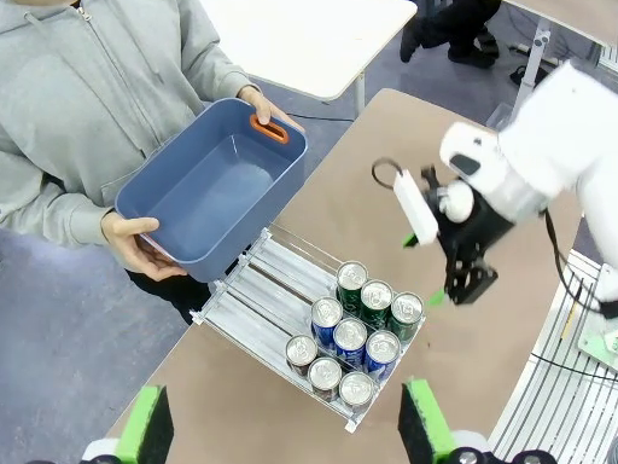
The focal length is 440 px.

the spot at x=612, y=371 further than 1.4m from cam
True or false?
false
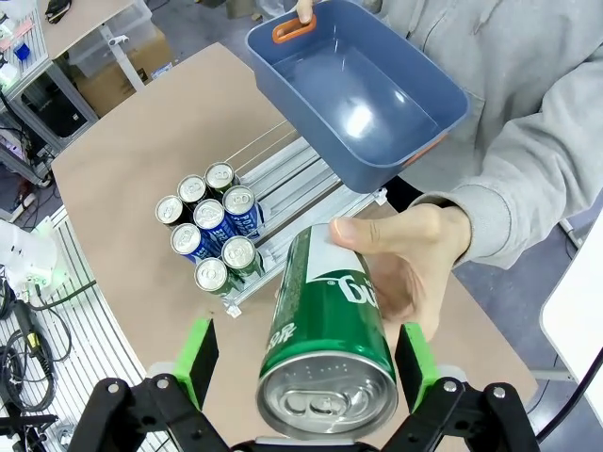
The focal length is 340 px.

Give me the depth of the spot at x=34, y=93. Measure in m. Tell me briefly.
It's 1.566m away.
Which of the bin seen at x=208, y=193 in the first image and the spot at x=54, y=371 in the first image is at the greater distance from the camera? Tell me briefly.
The spot at x=54, y=371 in the first image is further.
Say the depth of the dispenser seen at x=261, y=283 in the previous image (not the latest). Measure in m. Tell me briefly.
About 0.857m.
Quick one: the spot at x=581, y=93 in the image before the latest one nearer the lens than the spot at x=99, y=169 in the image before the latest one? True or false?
true
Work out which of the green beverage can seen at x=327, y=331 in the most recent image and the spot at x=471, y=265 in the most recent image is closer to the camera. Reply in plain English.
The green beverage can seen at x=327, y=331 in the most recent image, by the look of it.
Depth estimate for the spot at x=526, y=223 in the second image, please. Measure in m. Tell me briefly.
It's roughly 0.284m from the lens.
